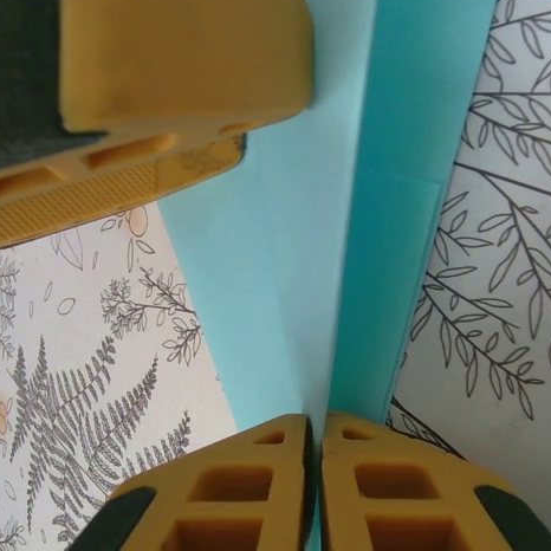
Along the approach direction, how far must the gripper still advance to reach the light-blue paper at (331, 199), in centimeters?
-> 1.3 centimeters
